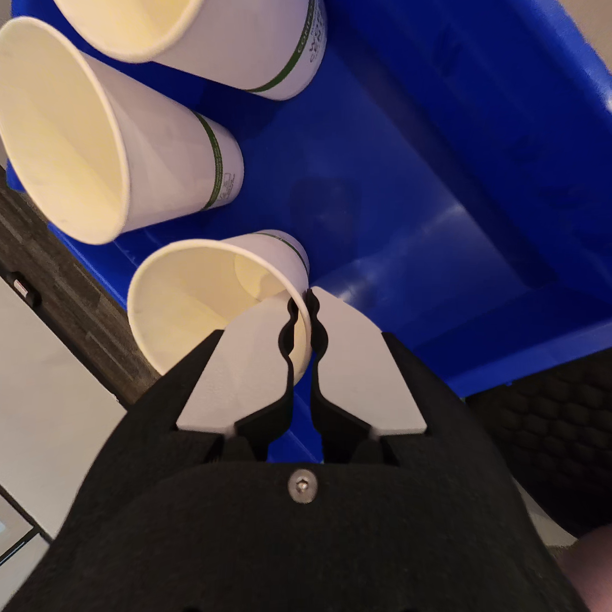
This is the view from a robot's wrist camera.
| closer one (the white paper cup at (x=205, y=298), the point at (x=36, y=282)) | the white paper cup at (x=205, y=298) |
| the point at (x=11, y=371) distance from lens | 179.6 cm |
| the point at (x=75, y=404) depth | 191.3 cm |
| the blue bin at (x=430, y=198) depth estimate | 16.7 cm |
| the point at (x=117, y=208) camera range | 14.3 cm |
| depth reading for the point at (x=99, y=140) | 13.4 cm |
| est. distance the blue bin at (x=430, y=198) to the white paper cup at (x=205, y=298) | 15.5 cm |
